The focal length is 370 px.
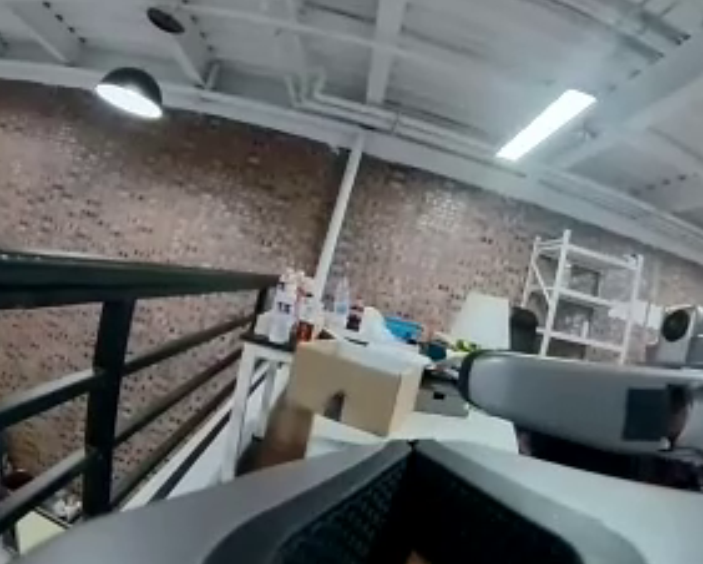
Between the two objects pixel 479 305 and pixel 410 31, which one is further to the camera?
pixel 410 31

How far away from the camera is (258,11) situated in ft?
8.937

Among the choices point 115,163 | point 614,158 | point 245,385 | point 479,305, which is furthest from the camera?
point 115,163

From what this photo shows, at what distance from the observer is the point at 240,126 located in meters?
3.799

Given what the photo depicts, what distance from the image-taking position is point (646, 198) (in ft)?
12.207

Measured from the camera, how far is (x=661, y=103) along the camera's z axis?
1799mm

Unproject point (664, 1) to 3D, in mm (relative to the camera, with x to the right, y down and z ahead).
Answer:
(1739, -1606, 1373)

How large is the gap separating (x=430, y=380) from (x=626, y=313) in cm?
389.3

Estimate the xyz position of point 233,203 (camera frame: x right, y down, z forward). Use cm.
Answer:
(-122.5, -79.5, 379.4)

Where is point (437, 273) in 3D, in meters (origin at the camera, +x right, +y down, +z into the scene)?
(0.885, -0.088, 3.816)

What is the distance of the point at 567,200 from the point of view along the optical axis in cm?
382.5

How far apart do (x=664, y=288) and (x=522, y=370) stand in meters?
5.310

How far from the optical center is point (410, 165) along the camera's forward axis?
12.519 ft

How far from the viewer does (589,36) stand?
1919mm

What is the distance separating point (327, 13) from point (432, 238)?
2.321 metres

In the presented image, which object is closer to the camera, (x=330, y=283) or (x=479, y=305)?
(x=479, y=305)

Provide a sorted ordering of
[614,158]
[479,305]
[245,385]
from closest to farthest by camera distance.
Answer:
[479,305], [245,385], [614,158]

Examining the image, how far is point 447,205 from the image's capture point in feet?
12.545

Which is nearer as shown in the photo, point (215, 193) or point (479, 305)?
point (479, 305)

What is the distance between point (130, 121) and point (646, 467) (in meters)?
4.850

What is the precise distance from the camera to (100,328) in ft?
2.351

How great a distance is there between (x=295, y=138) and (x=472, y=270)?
2334 mm

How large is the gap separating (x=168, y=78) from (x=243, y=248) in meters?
2.231
